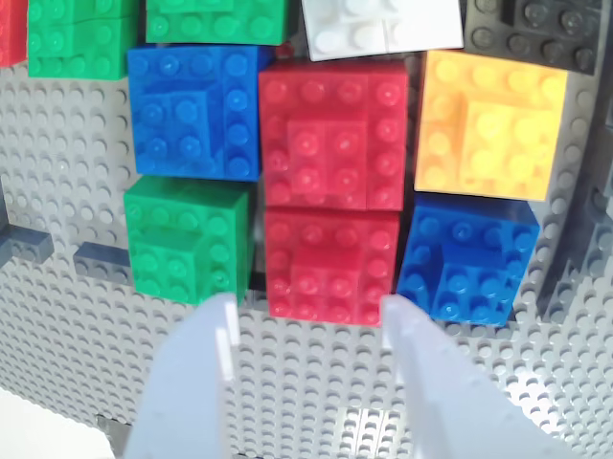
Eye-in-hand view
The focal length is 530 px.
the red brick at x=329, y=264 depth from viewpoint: 121 mm.
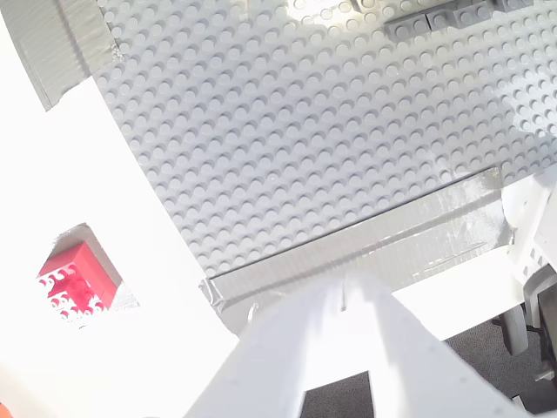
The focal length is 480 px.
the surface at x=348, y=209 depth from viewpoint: 221 mm.
